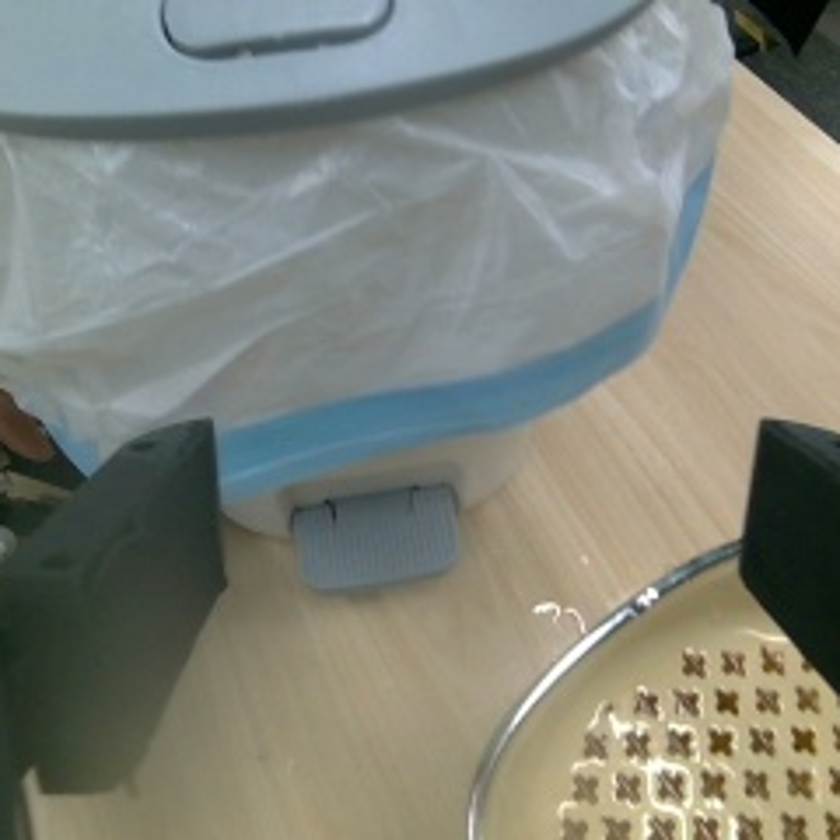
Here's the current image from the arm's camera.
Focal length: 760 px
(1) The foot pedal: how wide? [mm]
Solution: Roughly 39 mm.
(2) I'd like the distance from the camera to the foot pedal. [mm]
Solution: Roughly 317 mm.
